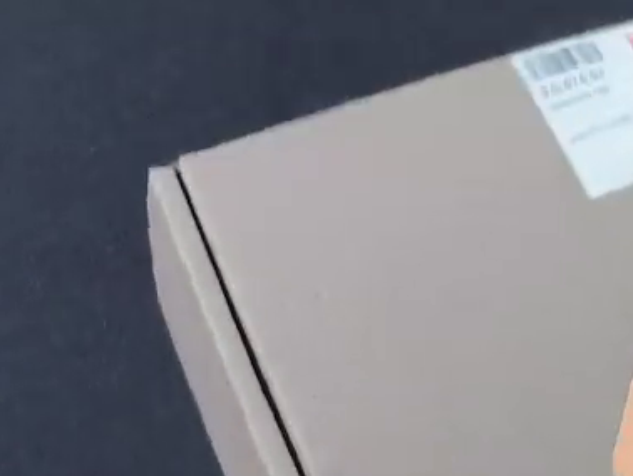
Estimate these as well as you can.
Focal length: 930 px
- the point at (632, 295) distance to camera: 22.2cm
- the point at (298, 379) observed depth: 20.1cm
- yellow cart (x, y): No yellow cart visible
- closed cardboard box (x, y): (456, 329)
